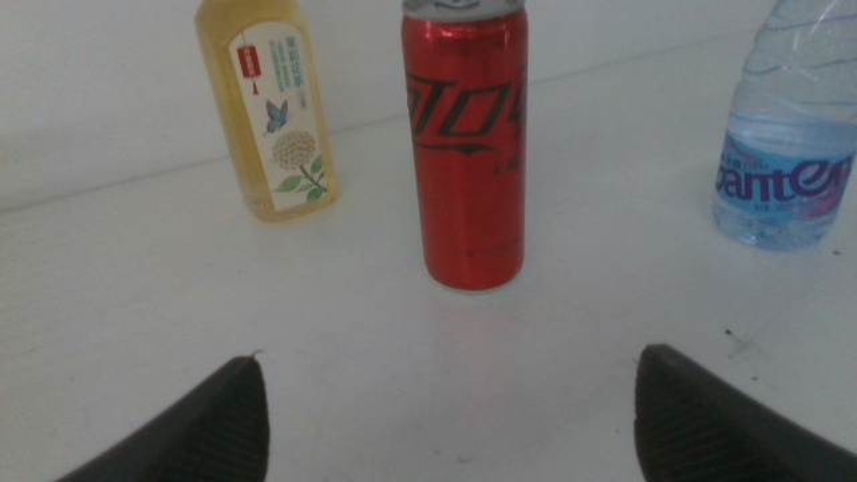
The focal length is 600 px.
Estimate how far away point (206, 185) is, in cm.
48.1
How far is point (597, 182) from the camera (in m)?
0.439
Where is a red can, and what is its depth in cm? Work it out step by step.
Location: (466, 149)
Edge pixels: (413, 145), (525, 145)
Apparent span = 525 - 413 = 112 px
Real span ≈ 5.4 cm
Depth = focal length × real span / apparent span = 600 × 5.4 / 112 = 28.9 cm
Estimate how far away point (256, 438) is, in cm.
11.1
